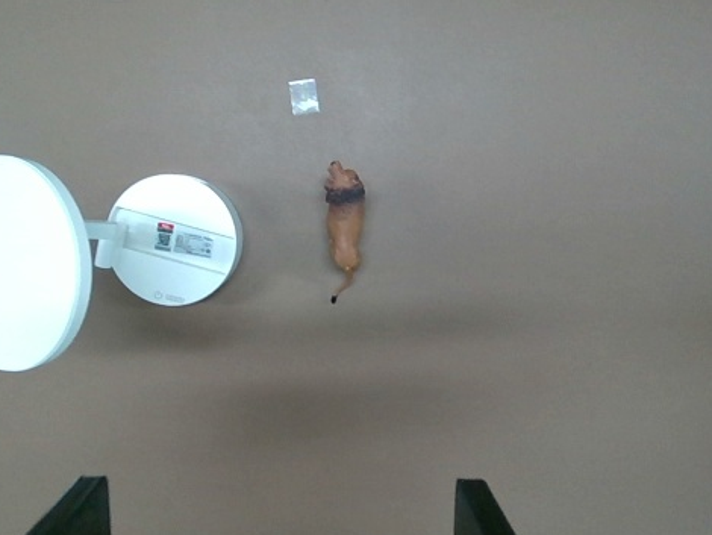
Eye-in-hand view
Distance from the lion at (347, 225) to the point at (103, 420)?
Approx. 31.4 centimetres

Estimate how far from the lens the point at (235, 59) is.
Approx. 52.6 centimetres

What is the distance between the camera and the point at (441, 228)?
Approx. 55.4 centimetres

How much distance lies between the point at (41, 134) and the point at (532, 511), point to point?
Approx. 59.8 centimetres

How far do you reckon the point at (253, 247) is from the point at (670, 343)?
Approx. 40.8 centimetres

